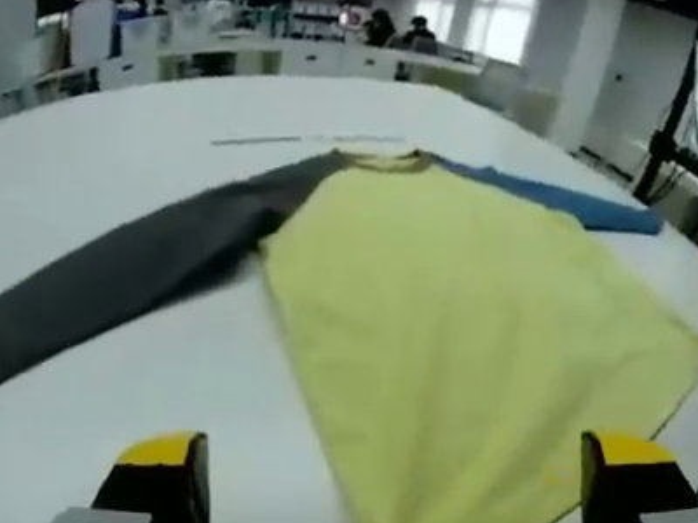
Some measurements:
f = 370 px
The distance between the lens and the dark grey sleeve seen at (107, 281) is 23 centimetres.
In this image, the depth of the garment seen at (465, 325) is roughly 23 centimetres.
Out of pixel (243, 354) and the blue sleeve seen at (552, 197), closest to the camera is pixel (243, 354).
